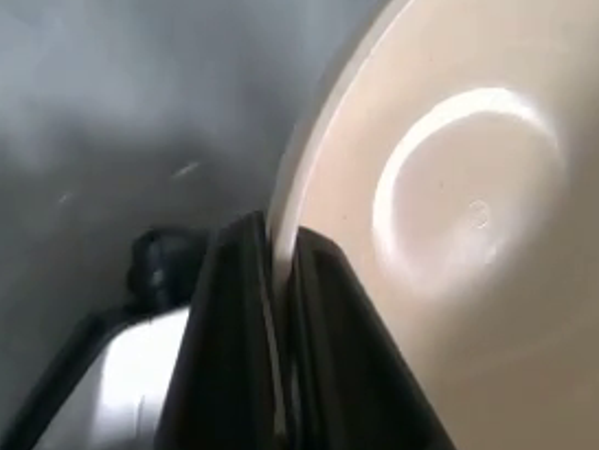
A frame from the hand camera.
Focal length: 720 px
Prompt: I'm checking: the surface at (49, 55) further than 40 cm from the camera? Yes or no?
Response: yes

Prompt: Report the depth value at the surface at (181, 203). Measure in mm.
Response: It's 720 mm away.

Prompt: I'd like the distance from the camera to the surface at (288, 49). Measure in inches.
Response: About 29.7 in.

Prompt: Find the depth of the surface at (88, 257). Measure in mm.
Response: 685 mm from the camera.

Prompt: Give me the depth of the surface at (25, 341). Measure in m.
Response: Approximately 0.668 m.

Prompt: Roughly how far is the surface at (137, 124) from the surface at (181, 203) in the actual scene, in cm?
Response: About 9.0 cm apart.

